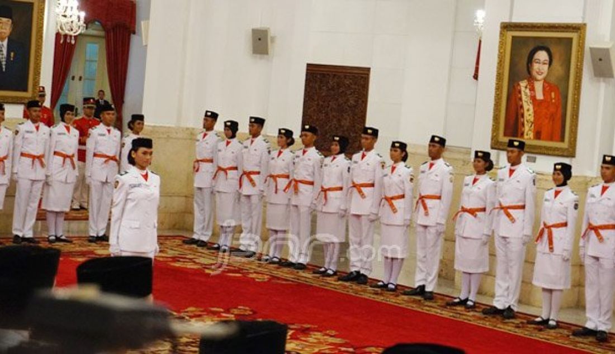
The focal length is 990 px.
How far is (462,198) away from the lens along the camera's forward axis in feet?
37.8

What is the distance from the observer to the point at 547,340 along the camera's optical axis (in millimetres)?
9836

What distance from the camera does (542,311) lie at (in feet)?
37.0

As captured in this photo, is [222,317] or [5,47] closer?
[222,317]

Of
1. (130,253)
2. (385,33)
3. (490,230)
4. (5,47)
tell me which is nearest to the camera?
(130,253)

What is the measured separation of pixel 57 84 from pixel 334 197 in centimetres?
966

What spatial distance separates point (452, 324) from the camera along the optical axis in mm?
10164

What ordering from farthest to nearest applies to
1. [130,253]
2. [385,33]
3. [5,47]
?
1. [385,33]
2. [5,47]
3. [130,253]

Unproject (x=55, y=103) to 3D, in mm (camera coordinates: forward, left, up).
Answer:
(20547, 5233, 1524)

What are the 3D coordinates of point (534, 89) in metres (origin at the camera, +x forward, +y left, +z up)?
(11.92, -2.73, 1.05)

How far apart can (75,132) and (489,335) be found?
21.5 ft

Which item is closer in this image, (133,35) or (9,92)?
(9,92)

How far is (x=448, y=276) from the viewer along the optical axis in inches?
520

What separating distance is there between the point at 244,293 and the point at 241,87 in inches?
215

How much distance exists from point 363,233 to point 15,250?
7206 millimetres

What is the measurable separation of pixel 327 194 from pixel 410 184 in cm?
125

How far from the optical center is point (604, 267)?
33.8 feet

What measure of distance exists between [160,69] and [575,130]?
6.85m

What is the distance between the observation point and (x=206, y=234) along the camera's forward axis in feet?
46.9

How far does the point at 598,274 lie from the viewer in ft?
34.1

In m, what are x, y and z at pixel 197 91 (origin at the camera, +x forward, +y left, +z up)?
(15.84, 1.76, 1.37)

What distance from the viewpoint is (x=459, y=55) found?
53.0ft

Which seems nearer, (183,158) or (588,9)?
(588,9)
